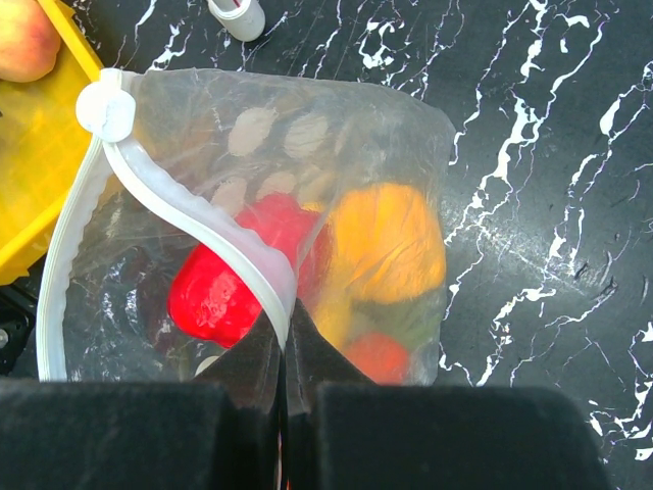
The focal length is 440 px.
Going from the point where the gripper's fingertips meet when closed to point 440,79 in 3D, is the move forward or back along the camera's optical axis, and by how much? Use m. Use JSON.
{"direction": "forward", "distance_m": 0.215}

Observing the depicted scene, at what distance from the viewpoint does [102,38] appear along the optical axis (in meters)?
0.42

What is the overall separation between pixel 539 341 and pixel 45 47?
1.637ft

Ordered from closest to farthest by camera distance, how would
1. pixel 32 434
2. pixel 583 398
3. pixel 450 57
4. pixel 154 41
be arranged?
pixel 32 434 < pixel 583 398 < pixel 450 57 < pixel 154 41

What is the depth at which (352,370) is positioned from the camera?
0.287ft

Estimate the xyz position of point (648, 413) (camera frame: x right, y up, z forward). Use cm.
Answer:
(22.6, -11.9, 32.8)

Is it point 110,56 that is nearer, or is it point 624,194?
point 624,194

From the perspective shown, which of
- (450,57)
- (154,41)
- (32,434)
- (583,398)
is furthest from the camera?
(154,41)

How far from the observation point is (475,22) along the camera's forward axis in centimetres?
36.0

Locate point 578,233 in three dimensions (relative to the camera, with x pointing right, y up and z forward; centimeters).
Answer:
(18.4, 0.8, 34.1)

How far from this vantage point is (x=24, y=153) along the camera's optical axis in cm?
43.1

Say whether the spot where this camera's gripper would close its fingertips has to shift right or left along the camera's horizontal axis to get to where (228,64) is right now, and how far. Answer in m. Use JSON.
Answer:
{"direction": "left", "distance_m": 0.076}

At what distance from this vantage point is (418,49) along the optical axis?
367mm

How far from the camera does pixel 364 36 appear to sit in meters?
0.38

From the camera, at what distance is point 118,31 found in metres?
0.42

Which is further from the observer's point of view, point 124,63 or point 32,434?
point 124,63

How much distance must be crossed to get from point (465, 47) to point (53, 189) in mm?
403

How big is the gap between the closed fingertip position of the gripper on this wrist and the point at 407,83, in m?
0.28

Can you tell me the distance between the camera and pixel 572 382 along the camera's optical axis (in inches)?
13.26

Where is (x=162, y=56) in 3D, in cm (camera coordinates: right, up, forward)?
(-15.7, 17.9, 41.0)

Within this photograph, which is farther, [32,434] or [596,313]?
[596,313]

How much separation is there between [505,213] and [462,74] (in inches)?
4.56

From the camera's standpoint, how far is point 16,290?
0.43m

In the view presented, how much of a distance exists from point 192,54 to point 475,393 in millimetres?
437

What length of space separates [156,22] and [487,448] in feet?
1.56

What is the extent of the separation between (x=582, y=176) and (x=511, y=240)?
0.07 meters

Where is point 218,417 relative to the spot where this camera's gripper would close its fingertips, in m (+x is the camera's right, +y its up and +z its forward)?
(0.005, 0.006, -0.110)
